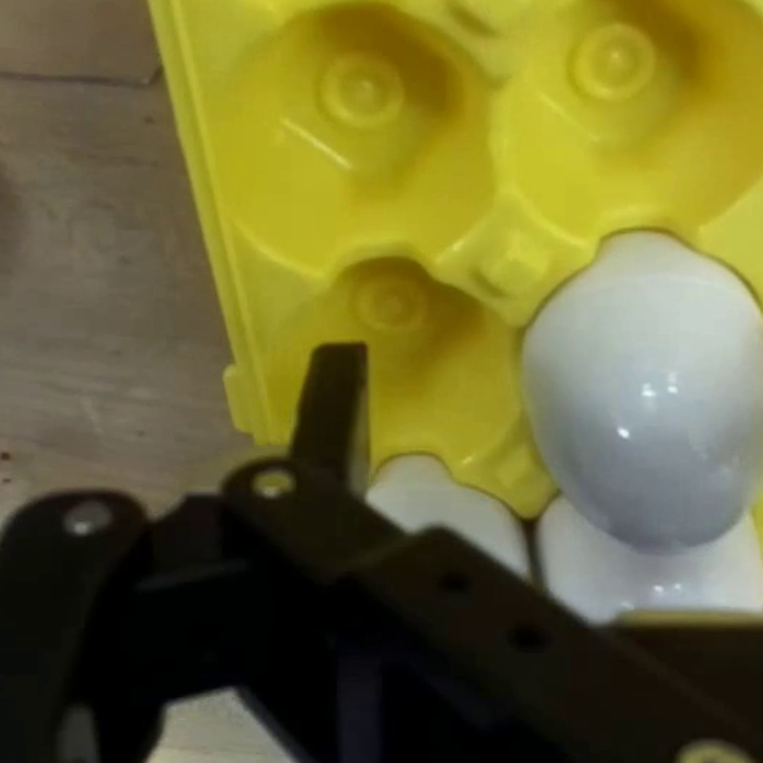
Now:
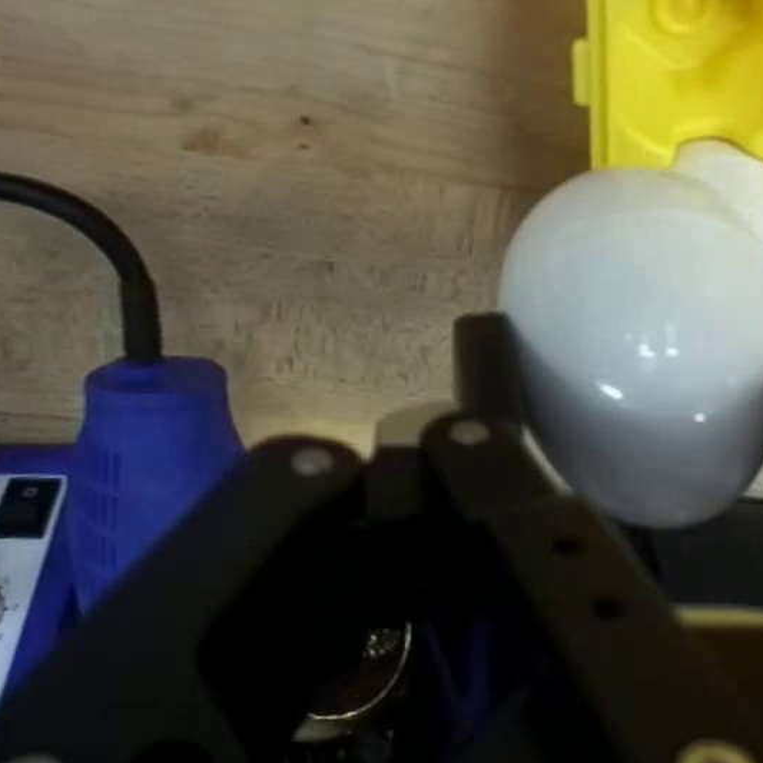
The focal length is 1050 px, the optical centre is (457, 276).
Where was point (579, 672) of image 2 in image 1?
on the gripper
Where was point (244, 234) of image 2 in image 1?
out of view
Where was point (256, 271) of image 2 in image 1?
out of view
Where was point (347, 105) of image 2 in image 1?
[47, 440]
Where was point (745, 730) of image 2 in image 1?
on the gripper
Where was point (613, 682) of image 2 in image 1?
on the gripper
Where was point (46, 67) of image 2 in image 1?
out of view
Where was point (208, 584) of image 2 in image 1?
on the gripper
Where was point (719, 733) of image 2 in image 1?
on the gripper
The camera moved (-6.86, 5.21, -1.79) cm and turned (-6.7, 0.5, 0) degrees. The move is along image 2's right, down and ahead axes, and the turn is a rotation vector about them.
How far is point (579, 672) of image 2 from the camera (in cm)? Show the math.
In image 1: it moves with the camera, so can't triangulate
Depth ≈ 7.9 cm
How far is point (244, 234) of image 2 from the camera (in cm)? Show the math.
In image 1: out of view, so can't triangulate
Depth ≈ 28.3 cm
